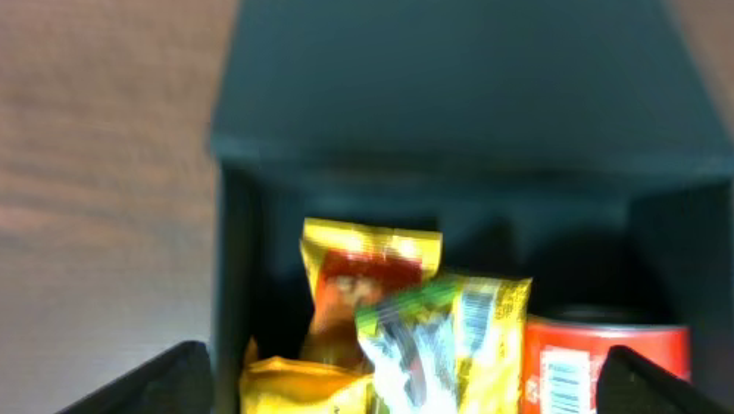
**What is the distance between the camera and the red can? A rough figure will do. Spell it out.**
Nineteen centimetres.

**How far forward, along the gripper's axis, is the container near (465,95) from the tips of the jaws? A rough figure will do. Spell it out.**
Ten centimetres.

**Tell me if the tool tip is pointed at the red can with no more than 4.9 centimetres of miss. Yes or no?**
No.

**If I want the fingers aimed exactly at the container near (465,95), how do I shift them without going forward? A rough figure will do. Spell it out.**
Right two centimetres and up three centimetres.

**How far in the gripper's pointing direction does the yellow cracker packet near (492,299) lie beyond the fingertips? A rough figure will do. Spell it out.**
Nine centimetres.

